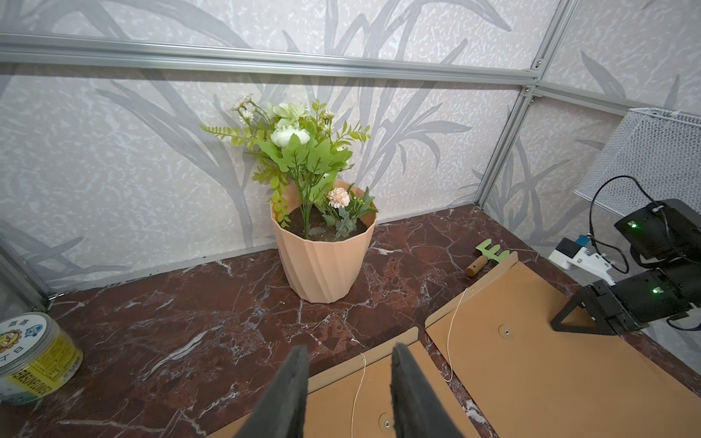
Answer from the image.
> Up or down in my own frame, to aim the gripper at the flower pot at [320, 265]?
down
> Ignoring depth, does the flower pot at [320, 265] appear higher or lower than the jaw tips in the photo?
higher
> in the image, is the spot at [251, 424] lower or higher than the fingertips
lower
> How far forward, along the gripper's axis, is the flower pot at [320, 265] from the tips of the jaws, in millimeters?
273 mm
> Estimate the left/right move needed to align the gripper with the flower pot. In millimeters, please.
left 49 mm
